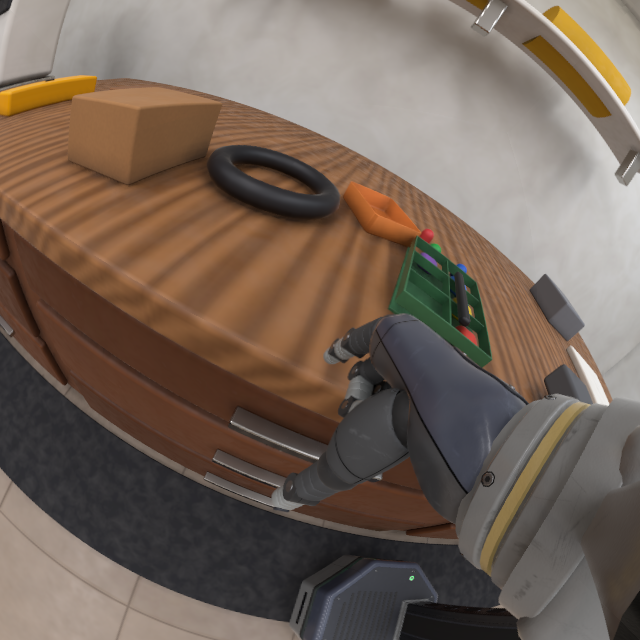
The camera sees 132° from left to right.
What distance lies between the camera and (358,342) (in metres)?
0.165

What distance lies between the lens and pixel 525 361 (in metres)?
0.505

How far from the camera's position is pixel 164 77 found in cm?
133.4

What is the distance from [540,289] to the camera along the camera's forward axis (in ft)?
3.394

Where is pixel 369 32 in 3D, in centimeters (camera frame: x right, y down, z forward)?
(30.5, -176.9, 102.1)

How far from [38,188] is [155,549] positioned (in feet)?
3.465

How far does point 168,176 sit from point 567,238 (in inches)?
99.23

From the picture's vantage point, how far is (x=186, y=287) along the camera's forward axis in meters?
0.242

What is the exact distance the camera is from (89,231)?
223 mm

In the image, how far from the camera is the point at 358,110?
1405mm

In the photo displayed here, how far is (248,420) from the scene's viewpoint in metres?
0.340

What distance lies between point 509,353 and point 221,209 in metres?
0.595

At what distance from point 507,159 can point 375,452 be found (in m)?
2.087

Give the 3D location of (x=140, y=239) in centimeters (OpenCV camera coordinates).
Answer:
(-19.8, -8.9, 25.2)

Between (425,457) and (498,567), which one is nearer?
(498,567)

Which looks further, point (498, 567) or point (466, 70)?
point (466, 70)

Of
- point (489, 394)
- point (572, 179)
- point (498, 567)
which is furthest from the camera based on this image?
point (572, 179)

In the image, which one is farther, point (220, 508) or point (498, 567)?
point (220, 508)

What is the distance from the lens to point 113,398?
53.2 centimetres

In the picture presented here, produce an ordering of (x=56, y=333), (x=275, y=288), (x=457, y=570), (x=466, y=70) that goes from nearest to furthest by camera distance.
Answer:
(x=275, y=288)
(x=56, y=333)
(x=457, y=570)
(x=466, y=70)

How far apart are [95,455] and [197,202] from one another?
998 millimetres

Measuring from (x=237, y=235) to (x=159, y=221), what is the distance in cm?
10.3

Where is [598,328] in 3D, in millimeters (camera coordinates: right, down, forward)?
(2929, 89, 1856)
